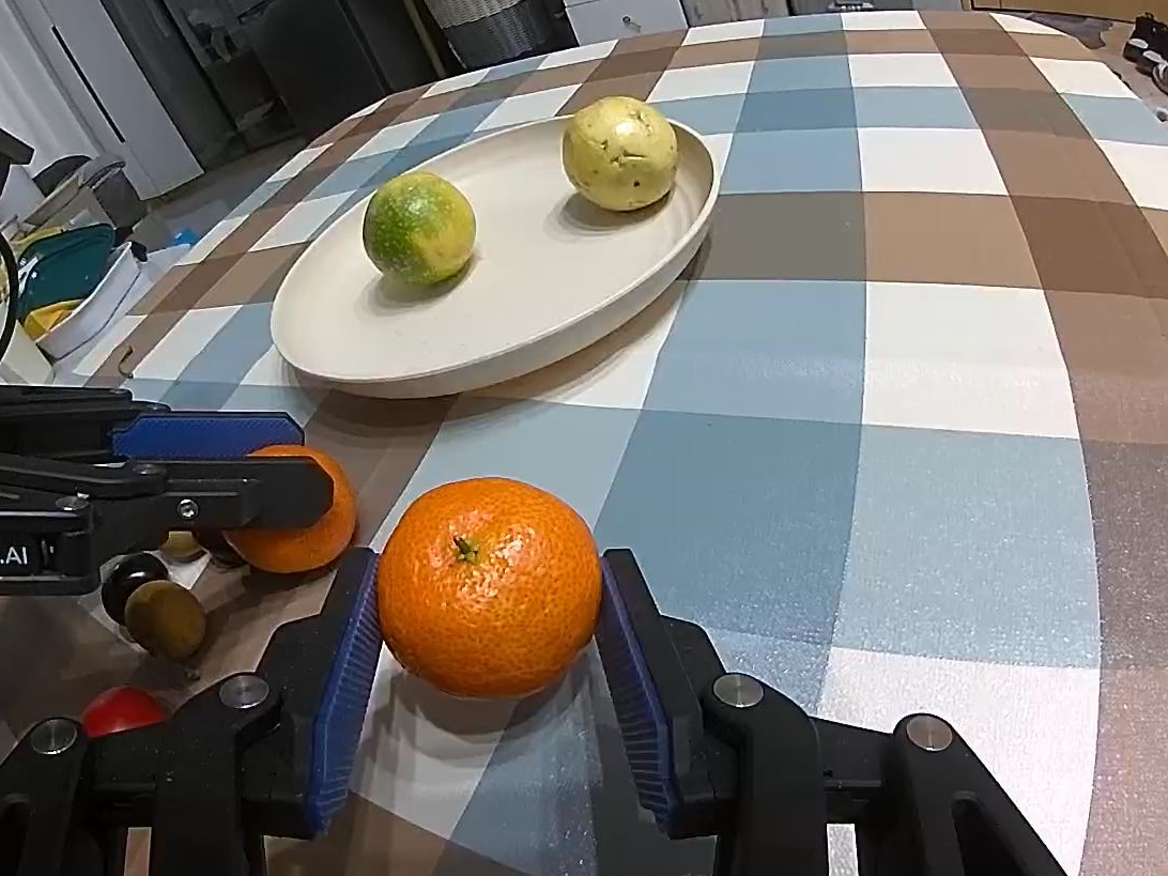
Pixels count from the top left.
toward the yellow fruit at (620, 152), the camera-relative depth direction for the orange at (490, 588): farther
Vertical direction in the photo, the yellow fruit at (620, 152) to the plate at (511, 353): down.
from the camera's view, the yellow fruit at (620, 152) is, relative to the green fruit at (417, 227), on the right.
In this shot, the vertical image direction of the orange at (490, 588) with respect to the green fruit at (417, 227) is down.
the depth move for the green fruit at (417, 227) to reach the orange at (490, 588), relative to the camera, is closer
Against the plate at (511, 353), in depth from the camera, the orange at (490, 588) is closer.
